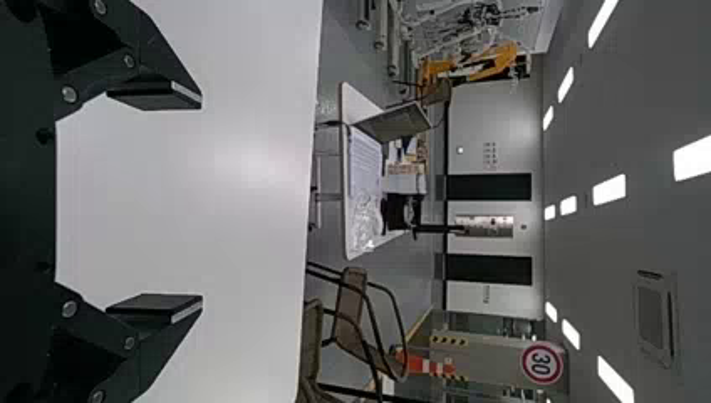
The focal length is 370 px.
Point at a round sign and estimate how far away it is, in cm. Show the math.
Pixel: (542, 363)
Endpoints: (528, 378), (554, 352)
Span in the image = √((554 − 528)² + (378 − 352)²) = 37 px
Physical span ≈ 43.6 cm
Depth = focal length × physical span ÷ span in the image = 370 × 43.6 ÷ 37 = 436.0 cm
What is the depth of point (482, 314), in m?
9.892
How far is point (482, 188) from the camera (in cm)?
993.6
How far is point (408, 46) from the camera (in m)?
5.335
